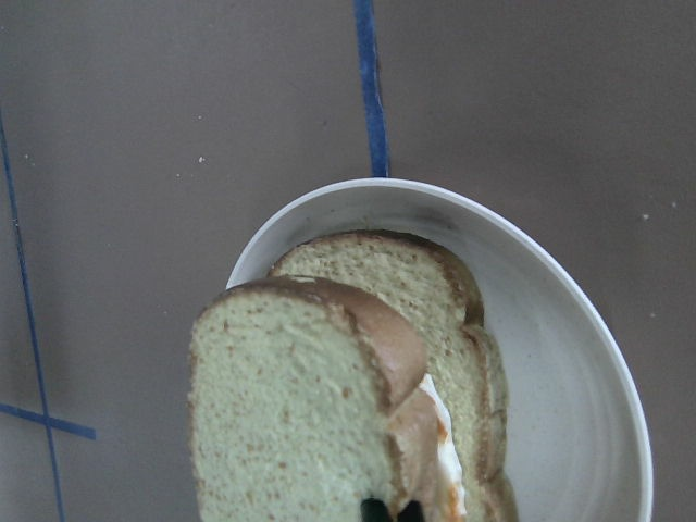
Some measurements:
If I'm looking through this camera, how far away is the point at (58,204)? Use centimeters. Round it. 41 centimeters.
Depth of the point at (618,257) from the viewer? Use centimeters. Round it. 17 centimeters.
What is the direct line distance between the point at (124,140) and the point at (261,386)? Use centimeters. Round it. 26 centimeters.
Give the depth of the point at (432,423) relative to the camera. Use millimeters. 147 millimeters.
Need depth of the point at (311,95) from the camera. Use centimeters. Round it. 24 centimeters.
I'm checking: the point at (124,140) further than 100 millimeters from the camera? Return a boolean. True
